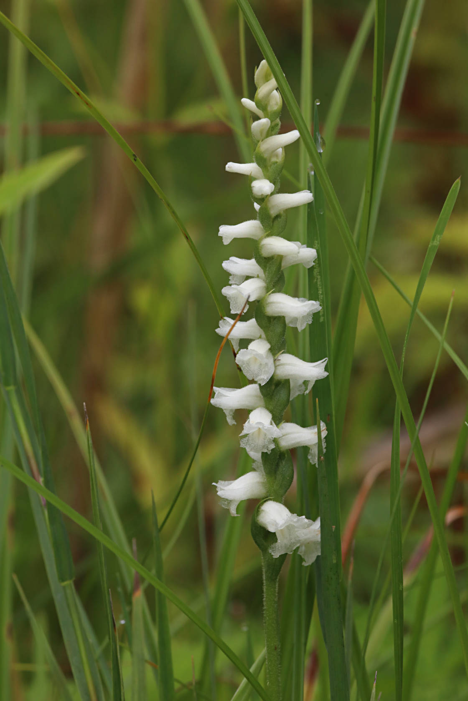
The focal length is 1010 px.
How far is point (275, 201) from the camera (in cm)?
18.7
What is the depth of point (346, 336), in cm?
20.2
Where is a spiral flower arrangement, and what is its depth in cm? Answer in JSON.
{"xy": [270, 341], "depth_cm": 18.8}
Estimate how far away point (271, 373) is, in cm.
18.2
